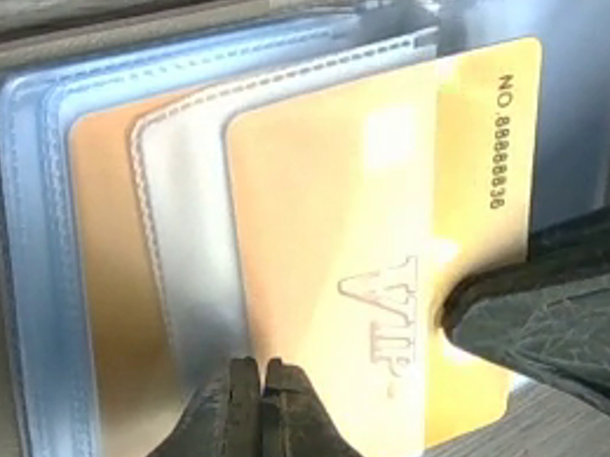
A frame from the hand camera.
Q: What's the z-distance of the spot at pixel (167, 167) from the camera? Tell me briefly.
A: About 13.1 centimetres from the camera.
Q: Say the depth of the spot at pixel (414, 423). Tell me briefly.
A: Looks like 17.6 centimetres.
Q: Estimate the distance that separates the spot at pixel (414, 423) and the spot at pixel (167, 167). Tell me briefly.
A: About 7.6 centimetres apart.
